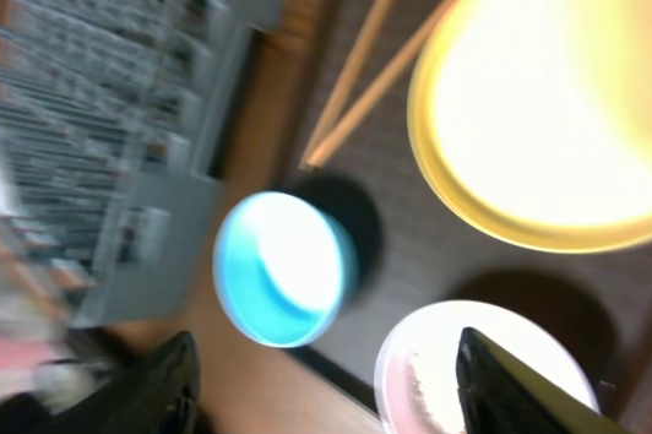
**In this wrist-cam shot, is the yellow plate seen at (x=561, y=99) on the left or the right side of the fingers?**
Right

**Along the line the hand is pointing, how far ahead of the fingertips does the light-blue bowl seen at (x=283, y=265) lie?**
Approx. 24.0 centimeters

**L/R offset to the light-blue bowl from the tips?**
Left by 3.5 centimeters

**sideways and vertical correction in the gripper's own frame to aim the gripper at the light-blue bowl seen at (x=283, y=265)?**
Left by 3.5 centimeters, down by 11.8 centimeters

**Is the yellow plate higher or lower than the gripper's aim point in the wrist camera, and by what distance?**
Up by 3.6 centimeters

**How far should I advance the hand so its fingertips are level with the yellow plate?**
Approx. 19.0 centimeters

